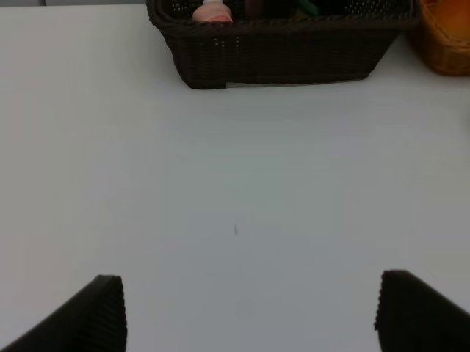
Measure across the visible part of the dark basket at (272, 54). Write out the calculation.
Real span ≈ 25.5 cm
Opposite edges: (167, 44), (391, 44)
Apparent span = 391 - 167 = 224 px
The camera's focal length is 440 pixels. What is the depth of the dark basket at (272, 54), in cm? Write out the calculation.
Distance = focal length × real span / apparent span = 440 × 25.5 / 224 = 50.1 cm
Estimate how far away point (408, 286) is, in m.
0.106
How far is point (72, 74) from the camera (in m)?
0.565
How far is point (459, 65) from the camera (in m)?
0.573
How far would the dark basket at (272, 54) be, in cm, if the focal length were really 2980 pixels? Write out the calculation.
Distance = focal length × real span / apparent span = 2980 × 25.5 / 224 = 339.2 cm
